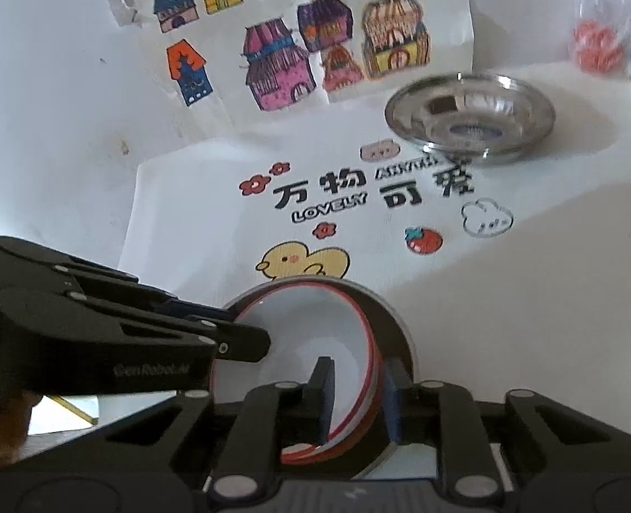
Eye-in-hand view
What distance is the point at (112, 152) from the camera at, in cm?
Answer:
The camera is 47.0 cm from the point at (112, 152).
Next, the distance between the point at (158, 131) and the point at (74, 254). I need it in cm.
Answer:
I get 26.2 cm.
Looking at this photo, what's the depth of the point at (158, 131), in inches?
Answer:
It's 18.3 in away.
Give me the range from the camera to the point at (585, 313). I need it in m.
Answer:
Somewhere near 0.215 m.
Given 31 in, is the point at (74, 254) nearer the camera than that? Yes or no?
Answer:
Yes.
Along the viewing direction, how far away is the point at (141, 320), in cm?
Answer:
Looks like 14.3 cm.
